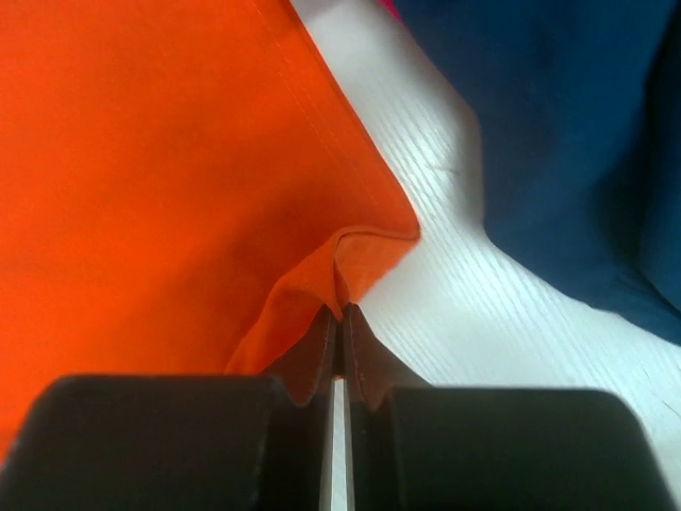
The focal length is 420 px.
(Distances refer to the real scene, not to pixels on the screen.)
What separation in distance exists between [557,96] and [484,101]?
28 mm

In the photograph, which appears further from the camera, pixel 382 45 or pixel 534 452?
pixel 382 45

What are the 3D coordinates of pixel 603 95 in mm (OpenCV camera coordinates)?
(82, -51, 129)

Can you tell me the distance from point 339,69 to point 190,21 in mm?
70

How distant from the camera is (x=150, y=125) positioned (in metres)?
0.201

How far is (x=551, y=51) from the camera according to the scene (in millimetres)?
126

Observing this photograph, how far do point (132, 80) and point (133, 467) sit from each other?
0.688 feet

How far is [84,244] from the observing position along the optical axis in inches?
8.45

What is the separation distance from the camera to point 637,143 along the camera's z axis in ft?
0.477

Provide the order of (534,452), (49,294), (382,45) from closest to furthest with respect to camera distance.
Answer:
1. (534,452)
2. (382,45)
3. (49,294)

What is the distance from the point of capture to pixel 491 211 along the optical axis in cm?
17.2

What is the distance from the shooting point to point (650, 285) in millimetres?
188

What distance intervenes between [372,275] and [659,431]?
0.581 feet

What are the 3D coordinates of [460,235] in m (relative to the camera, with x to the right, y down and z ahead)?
(0.060, -0.012, 0.207)

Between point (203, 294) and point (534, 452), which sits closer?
point (534, 452)

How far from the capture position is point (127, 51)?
0.193 m

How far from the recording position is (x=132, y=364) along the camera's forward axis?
0.228 m
